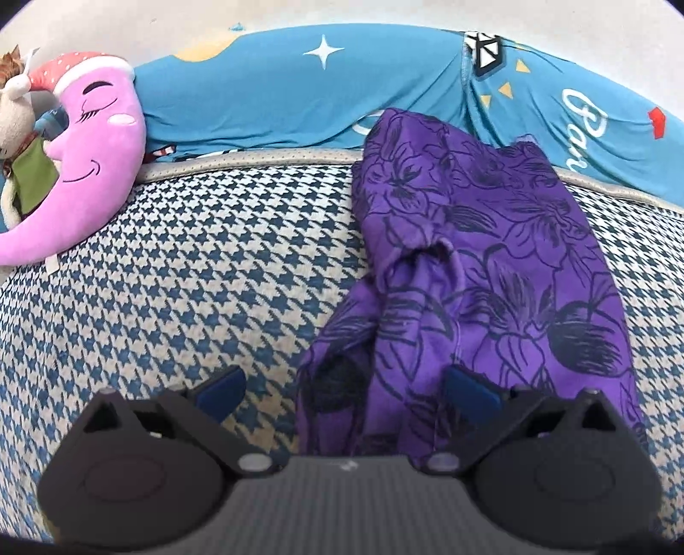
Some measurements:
How far from the camera would you say pixel (263, 239) is, in meters?
~0.270 m
What is the depth value of the purple garment at (479, 265), in meters?
~0.186 m
Please tell me the depth of pixel (508, 284) as seen from the camera. (Unit: meters)
~0.184 m
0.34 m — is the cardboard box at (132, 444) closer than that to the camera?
not in frame
